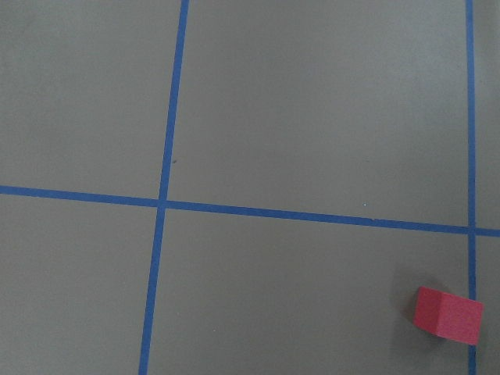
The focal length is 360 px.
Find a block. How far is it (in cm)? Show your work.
Location: (448, 313)
Endpoints: (442, 338), (453, 295)
Span in pixels = √((453 - 442)² + (338 - 295)²) = 44 px
Actual span ≈ 5.0 cm
Distance = focal length · actual span / span in pixels = 360 · 5.0 / 44 = 40.9 cm
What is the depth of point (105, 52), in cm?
47.1
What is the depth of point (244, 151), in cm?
46.7
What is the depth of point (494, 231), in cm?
47.7
